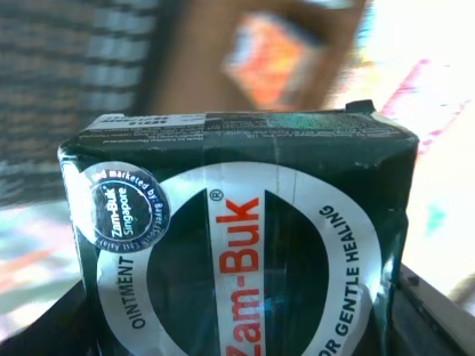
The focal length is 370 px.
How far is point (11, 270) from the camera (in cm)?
101.2
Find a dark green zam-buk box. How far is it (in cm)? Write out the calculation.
Position in the image: (239, 207)
Edge pixels: (75, 236), (405, 227)
Size in pixels = √((405 - 75)² + (236 - 227)²) = 330 px
True size ≈ 5.9 cm
Depth = focal length · true size / size in pixels = 370 · 5.9 / 330 = 6.6 cm
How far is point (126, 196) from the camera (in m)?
0.064
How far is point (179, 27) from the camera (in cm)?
46.0
